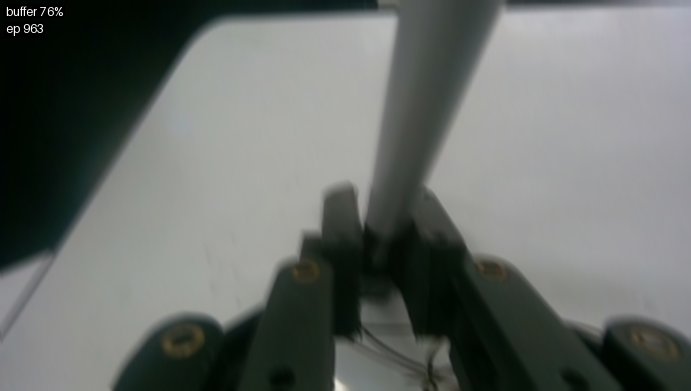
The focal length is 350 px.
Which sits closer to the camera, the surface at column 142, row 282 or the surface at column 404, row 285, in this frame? surface at column 404, row 285
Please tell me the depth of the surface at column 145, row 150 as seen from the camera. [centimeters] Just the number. 22.7
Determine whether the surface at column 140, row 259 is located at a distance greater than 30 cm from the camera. no
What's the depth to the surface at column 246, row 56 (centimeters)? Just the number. 23.2
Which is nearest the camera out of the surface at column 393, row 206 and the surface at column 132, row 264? surface at column 393, row 206
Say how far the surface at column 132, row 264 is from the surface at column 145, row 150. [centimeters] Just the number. 8.0
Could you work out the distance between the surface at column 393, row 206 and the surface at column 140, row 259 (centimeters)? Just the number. 15.9
